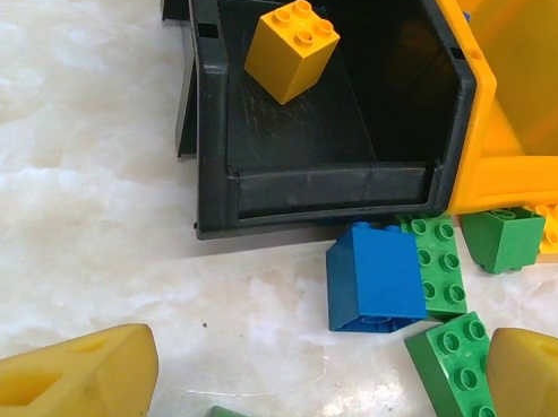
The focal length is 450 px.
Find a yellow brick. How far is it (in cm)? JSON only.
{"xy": [291, 50], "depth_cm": 22.2}
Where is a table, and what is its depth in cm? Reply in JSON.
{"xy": [66, 137], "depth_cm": 20.1}
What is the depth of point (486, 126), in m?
0.206
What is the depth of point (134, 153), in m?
0.209
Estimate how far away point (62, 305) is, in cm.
16.8
